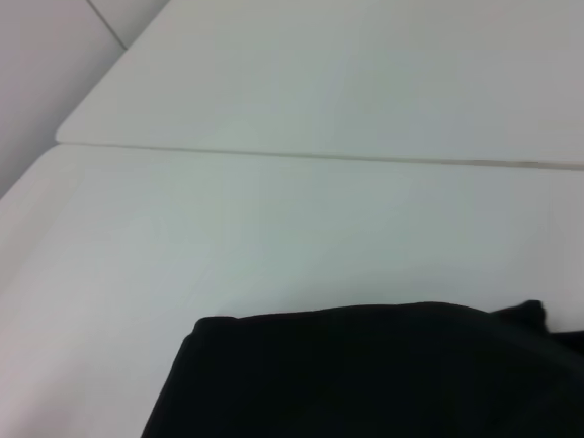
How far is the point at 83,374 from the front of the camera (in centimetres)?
44.0

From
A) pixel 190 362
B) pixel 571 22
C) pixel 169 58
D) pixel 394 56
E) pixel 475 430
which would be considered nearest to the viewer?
pixel 475 430

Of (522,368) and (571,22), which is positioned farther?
(571,22)

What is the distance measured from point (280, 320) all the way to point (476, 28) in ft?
0.934

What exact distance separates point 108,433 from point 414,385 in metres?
0.204

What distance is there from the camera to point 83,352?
1.499ft

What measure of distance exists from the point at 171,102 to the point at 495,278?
0.445 meters

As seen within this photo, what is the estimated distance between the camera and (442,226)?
373mm

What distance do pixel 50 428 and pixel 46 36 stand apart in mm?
547

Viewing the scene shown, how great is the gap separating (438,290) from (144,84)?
1.690 feet

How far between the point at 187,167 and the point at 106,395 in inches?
8.90

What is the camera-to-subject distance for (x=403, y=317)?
0.333 meters

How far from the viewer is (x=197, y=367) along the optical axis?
1.235 feet

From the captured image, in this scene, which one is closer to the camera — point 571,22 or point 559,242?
point 559,242

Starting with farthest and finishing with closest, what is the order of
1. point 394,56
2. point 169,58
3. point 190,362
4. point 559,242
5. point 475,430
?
1. point 169,58
2. point 394,56
3. point 190,362
4. point 559,242
5. point 475,430

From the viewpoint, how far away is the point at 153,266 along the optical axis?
48.7 centimetres

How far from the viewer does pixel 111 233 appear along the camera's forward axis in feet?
1.813

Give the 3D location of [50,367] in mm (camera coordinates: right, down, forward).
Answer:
(-183, 113, 464)

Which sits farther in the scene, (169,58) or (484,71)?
(169,58)

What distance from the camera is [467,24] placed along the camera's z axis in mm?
499

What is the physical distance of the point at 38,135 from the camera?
807mm

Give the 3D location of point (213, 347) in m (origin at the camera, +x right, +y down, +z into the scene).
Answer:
(-0.049, 0.080, 0.382)

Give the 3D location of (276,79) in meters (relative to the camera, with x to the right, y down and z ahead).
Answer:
(-0.015, -0.134, 0.591)
